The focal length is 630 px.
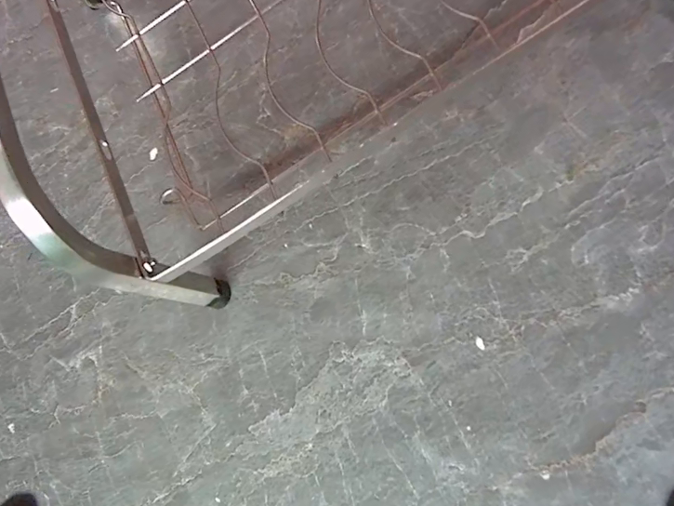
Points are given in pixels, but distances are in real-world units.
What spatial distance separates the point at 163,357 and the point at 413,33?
238 millimetres

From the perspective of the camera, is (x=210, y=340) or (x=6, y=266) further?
(x=6, y=266)

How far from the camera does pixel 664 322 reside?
31.4cm

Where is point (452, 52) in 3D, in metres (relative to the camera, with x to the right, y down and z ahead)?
(0.069, -0.112, 0.363)

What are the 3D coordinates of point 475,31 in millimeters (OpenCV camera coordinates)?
(82, -124, 361)

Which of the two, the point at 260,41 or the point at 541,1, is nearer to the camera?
the point at 541,1

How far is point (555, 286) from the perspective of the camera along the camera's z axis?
0.330 meters

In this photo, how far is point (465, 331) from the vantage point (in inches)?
13.38

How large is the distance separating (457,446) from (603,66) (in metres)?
0.206

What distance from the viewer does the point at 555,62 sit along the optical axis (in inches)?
13.60

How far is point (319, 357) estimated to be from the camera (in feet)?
1.180

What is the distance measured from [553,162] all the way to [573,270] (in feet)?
0.182

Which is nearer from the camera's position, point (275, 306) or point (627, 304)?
point (627, 304)

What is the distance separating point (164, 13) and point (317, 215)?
0.597 ft

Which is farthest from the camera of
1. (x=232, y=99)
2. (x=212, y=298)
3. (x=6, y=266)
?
(x=6, y=266)

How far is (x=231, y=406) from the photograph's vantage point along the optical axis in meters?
0.370

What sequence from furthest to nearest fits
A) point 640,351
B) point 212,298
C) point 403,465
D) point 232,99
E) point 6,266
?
point 6,266 → point 232,99 → point 212,298 → point 403,465 → point 640,351

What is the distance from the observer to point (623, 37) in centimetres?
33.6

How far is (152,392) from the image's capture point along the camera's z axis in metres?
0.385

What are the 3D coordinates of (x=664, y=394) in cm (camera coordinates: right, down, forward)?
(15.8, 6.2, 31.0)

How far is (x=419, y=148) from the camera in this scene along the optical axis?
36.1 cm

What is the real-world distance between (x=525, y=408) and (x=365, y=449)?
86 mm

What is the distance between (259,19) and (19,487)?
311 millimetres
